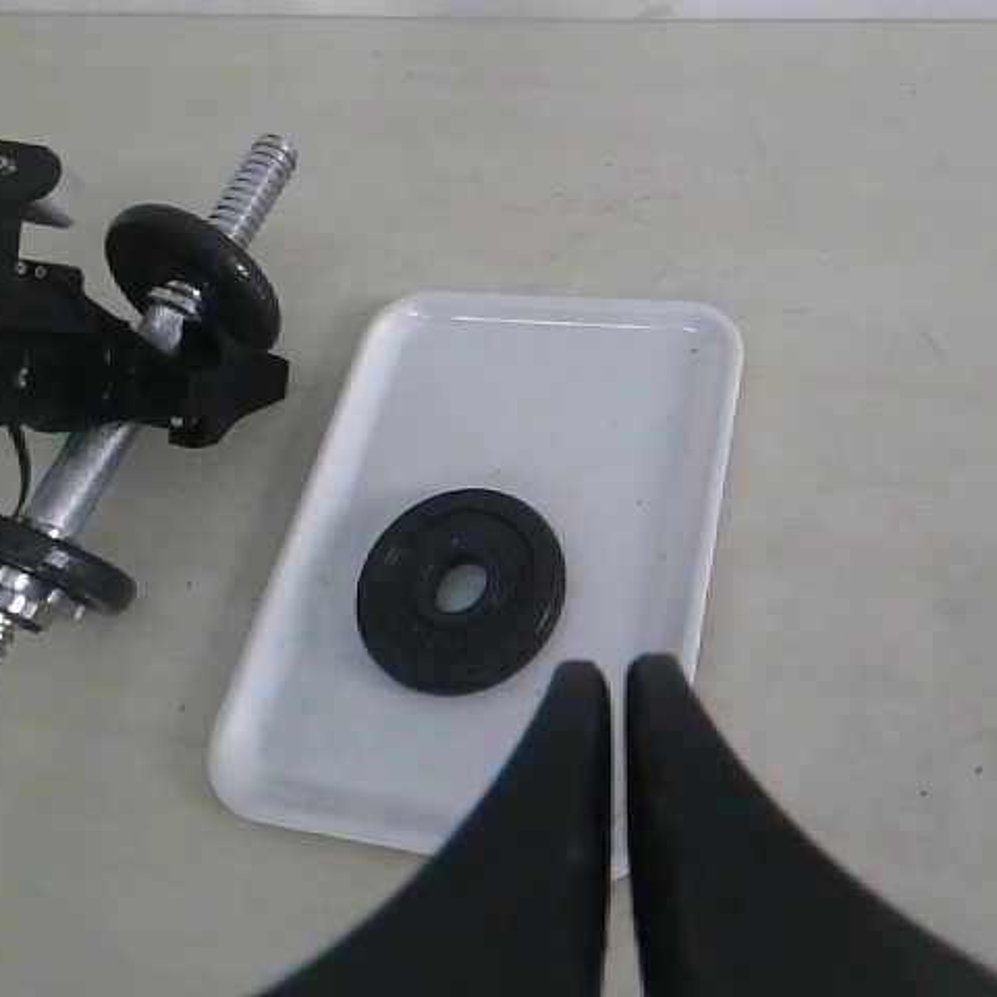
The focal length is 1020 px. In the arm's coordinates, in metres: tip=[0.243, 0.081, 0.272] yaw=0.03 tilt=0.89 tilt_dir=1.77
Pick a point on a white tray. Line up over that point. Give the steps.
White tray: pixel (586, 410)
Where the gripper would land: (751, 942)
Gap right in the picture ~ -0.064 m
Gap up in the picture ~ 0.229 m
Picture right, in the arm's axes = (cos(yaw), sin(yaw)) = (cos(0.03), sin(0.03)) = (1.000, 0.030)
Picture up, in the arm's axes = (-sin(yaw), cos(yaw)) = (-0.030, 1.000)
Move = gap right * picture right + gap up * picture up = -0.064 * (1.000, 0.030) + 0.229 * (-0.030, 1.000) = (-0.071, 0.227) m
New position = tip + move = (0.243, 0.081) + (-0.071, 0.227) = (0.172, 0.308) m
Length of the move = sqrt((-0.071)**2 + 0.227**2) = 0.238 m
Lined up to begin with (within 0.02 m)? 0.238 >= 0.02, so no
